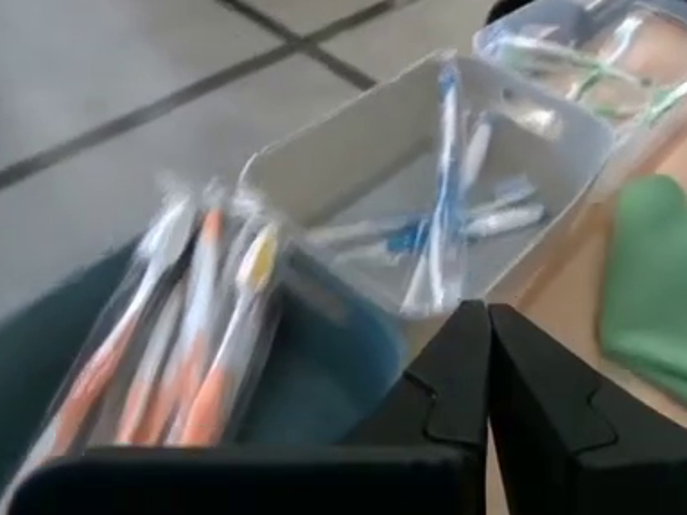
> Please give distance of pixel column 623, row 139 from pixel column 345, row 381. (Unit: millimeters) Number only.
258
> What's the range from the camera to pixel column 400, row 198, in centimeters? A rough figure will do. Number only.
40
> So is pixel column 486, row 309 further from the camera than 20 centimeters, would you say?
no
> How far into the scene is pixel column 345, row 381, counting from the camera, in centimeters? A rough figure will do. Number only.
30
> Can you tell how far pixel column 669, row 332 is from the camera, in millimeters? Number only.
318
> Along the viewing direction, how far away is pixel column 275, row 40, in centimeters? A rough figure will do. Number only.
216
